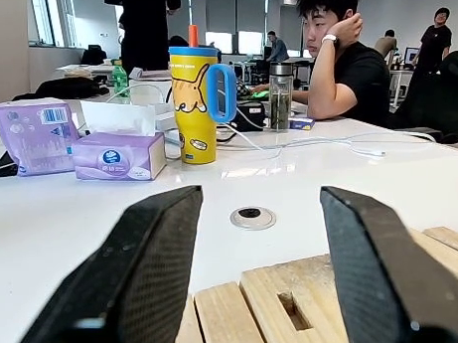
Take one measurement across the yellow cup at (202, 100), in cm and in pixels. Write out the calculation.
Real span ≈ 20.5 cm
Endpoints: (202, 48), (202, 163)
Span in the image = 163 - 48 = 115 px
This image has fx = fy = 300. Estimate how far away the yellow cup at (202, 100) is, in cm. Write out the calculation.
Distance = focal length * real span / span in the image = 300 * 20.5 / 115 = 53.5 cm
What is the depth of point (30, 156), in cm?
48.2
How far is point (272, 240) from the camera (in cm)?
34.1
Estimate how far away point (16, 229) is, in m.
0.347
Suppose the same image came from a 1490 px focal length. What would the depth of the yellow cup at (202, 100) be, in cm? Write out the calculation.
Distance = focal length * real span / span in the image = 1490 * 20.5 / 115 = 265.6 cm
